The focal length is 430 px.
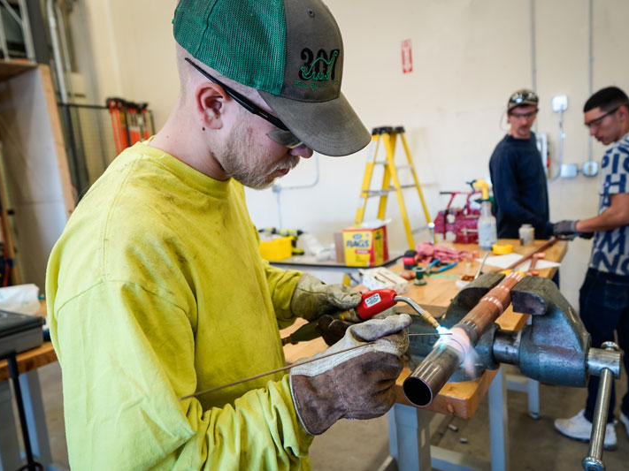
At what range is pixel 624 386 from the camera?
247 centimetres

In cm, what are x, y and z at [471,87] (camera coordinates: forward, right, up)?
(367, 135, 128)

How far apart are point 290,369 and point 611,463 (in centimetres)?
197

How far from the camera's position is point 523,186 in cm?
269

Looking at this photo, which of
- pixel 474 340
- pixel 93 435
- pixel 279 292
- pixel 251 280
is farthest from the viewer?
pixel 279 292

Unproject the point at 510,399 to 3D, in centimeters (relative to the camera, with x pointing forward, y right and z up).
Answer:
(248, 115, -96)

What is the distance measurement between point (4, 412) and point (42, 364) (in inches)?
12.9

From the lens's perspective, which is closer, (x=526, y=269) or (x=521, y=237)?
(x=526, y=269)

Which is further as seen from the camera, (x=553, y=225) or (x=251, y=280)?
(x=553, y=225)

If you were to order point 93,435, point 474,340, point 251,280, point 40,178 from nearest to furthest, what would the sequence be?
point 93,435, point 474,340, point 251,280, point 40,178

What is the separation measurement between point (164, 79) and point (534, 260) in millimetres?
4748

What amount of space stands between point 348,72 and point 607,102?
8.56 feet

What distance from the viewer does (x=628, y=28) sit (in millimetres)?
3044

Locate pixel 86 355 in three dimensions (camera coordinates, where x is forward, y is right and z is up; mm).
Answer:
(575, -305, -161)

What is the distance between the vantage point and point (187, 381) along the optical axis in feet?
2.11

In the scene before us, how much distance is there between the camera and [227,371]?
2.49ft

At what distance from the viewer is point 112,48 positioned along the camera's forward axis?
5.19 m

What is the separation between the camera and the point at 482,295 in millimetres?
938

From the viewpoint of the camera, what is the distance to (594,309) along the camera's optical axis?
2002 millimetres

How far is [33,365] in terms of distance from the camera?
1.49 meters

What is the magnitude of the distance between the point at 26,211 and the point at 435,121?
3.60 metres

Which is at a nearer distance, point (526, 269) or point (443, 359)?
point (443, 359)

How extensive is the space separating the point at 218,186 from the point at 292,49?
0.96ft
